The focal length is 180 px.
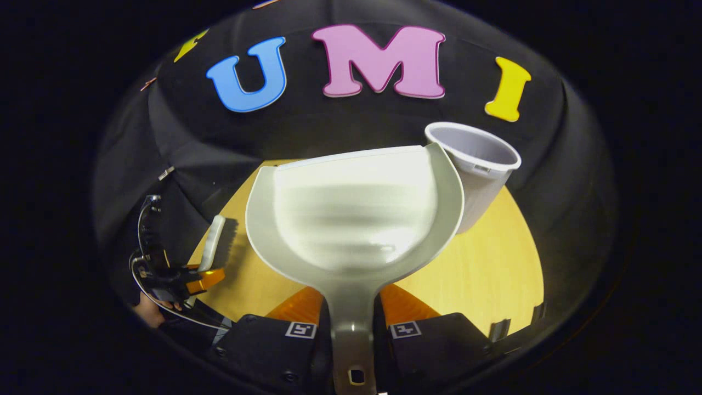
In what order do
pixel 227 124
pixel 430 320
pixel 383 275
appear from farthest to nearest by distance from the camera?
pixel 227 124, pixel 383 275, pixel 430 320

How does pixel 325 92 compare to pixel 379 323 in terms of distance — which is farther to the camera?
pixel 325 92

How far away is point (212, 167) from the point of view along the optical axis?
62.5 cm

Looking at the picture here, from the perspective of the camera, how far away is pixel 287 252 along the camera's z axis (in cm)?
14.4

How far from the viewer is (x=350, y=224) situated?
0.520 ft

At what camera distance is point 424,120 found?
1.612 feet

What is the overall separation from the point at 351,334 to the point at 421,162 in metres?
0.170

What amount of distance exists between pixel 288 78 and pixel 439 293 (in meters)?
0.765

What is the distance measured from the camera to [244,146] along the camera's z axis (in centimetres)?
64.5

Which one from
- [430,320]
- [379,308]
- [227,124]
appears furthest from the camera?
[227,124]

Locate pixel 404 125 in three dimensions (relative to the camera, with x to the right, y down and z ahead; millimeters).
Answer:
(179, -294, 528)

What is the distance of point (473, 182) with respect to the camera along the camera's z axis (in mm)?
235

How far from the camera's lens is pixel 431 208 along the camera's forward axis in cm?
14.8

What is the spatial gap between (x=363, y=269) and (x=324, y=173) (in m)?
0.110

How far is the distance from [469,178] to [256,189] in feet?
0.960

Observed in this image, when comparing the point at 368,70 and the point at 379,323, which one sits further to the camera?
the point at 368,70

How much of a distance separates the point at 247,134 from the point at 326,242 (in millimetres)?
697

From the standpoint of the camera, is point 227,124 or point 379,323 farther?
point 227,124

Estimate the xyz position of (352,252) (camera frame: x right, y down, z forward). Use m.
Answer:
(0.000, 0.050, 0.147)

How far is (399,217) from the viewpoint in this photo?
0.151 m

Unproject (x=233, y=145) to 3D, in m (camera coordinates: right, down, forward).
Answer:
(-0.542, -0.294, 0.635)

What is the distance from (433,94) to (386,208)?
0.500m

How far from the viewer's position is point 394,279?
11.0cm
